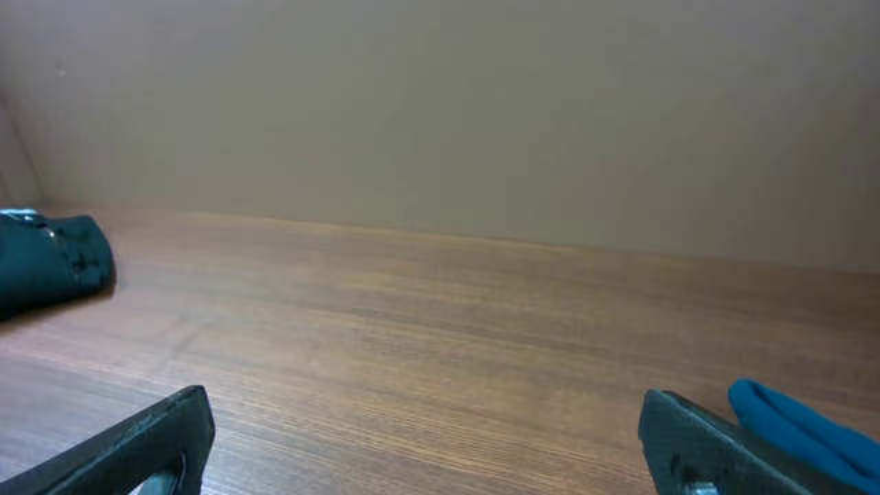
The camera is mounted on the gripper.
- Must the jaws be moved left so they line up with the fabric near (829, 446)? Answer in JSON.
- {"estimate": false}
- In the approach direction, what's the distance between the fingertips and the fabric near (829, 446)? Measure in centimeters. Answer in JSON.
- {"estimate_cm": 13.6}
